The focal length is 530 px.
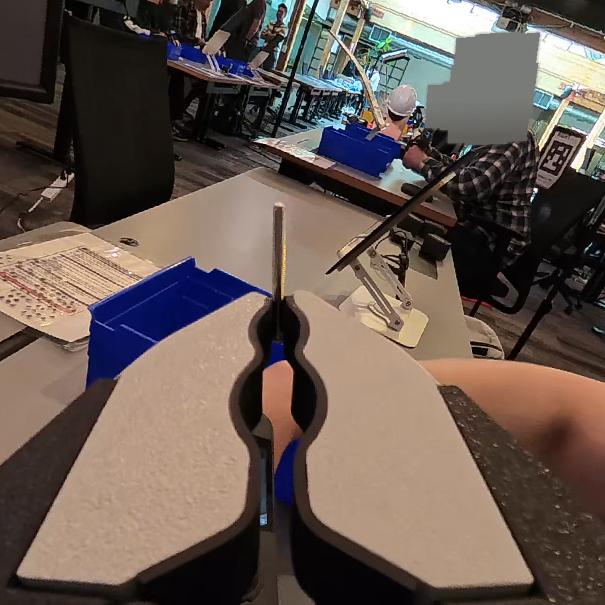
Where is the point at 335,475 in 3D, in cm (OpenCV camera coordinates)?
(0.5, 2.6, 7.7)

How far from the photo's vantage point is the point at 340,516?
7.1 centimetres

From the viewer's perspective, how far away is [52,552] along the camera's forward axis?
6.4 centimetres

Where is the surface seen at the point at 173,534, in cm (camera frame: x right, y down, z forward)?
(-1.7, 3.0, 6.7)

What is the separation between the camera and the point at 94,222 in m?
1.261

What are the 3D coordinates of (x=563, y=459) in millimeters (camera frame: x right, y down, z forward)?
(214, 133, 440)

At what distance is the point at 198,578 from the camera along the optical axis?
0.065m

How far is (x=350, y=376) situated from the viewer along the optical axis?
9.7 centimetres

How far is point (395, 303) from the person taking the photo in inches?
47.58

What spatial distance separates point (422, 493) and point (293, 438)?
11.78 inches

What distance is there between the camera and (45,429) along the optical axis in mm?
82

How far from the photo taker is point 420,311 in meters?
1.212

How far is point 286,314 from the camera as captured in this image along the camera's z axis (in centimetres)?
12.0
